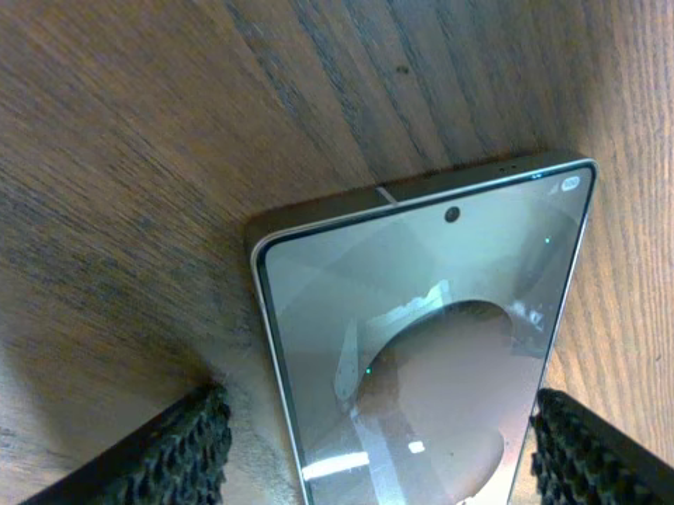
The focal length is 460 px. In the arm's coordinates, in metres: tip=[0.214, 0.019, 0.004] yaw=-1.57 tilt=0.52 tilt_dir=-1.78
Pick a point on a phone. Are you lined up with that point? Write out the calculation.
Phone: at (412, 271)
Spot straight below the gripper: (359, 374)
Gap right in the picture ≈ 0.013 m
Gap up in the picture ≈ 0.026 m
Picture right, in the arm's axes = (cos(yaw), sin(yaw)) = (cos(-1.57), sin(-1.57)) = (0.001, -1.000)
Picture up, in the arm's axes = (-sin(yaw), cos(yaw)) = (1.000, 0.001)
Move = gap right · picture right + gap up · picture up = 0.013 · (0.001, -1.000) + 0.026 · (1.000, 0.001) = (0.026, -0.013) m
Goal = tip + move = (0.214, 0.019) + (0.026, -0.013) = (0.240, 0.006) m
Length of the move = √(0.026² + (-0.013)²) = 0.029 m
Lined up (within 0.02 m)? 0.029 ≥ 0.02, so no
